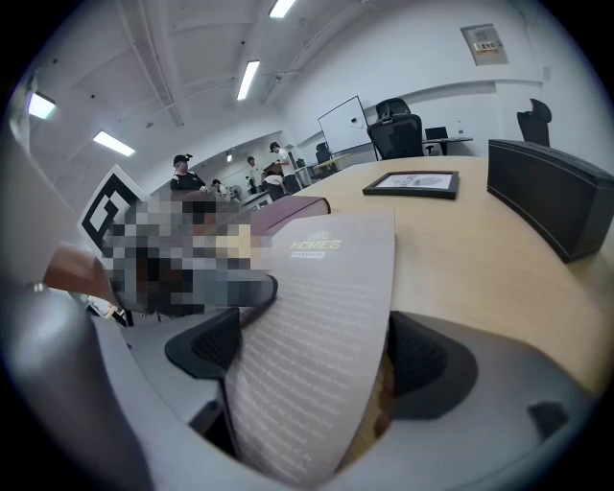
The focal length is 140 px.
Q: which one closer to camera, the point at column 420, row 152 or the grey book at column 321, row 315?
A: the grey book at column 321, row 315
Q: which one closer to camera, the point at column 299, row 348 or the point at column 300, row 107?
A: the point at column 299, row 348
Q: which one closer to camera, the point at column 265, row 264 or the point at column 242, row 117?
A: the point at column 265, row 264
Q: which one closer to camera, the point at column 295, row 128 or the point at column 351, row 139?
A: the point at column 351, row 139
Q: The point at column 299, row 348 is how far from the point at column 351, row 139?
A: 3.32 m
